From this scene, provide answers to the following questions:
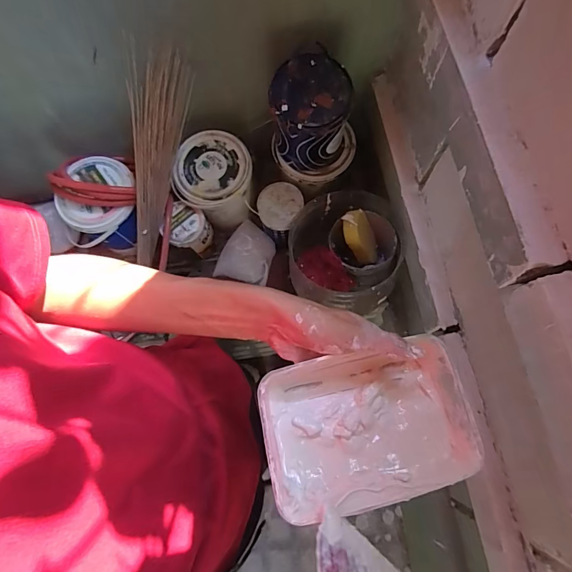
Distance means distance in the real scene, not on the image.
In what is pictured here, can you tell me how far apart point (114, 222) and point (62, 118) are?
257 millimetres

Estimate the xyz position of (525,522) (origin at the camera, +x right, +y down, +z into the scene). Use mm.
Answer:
(340, 335, 538)

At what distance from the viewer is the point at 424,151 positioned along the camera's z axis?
0.674 metres

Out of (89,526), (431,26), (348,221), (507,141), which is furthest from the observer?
(348,221)

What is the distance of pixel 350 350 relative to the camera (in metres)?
0.311

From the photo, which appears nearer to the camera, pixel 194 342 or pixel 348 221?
pixel 194 342

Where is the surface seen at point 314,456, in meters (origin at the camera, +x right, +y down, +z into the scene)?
(0.024, 0.145, 0.322)

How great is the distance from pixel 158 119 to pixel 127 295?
50.3 centimetres

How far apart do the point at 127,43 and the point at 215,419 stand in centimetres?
68.9

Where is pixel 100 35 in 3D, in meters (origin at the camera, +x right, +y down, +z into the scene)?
(-0.333, -0.450, 0.681)

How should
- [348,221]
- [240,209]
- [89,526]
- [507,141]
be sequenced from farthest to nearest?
[240,209] → [348,221] → [507,141] → [89,526]

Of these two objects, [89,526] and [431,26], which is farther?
[431,26]

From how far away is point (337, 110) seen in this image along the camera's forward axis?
0.674 meters

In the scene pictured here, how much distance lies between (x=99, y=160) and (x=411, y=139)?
0.669m

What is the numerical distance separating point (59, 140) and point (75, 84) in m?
0.161

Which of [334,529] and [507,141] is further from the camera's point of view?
[507,141]

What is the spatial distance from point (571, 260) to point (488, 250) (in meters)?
0.089

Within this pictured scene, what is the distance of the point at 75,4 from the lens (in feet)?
2.071

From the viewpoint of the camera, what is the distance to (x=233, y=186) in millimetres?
843

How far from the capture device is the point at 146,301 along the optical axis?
13.79 inches

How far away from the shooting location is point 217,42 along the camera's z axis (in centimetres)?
72.3

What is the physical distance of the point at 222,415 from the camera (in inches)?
16.87

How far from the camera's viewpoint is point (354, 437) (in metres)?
0.325
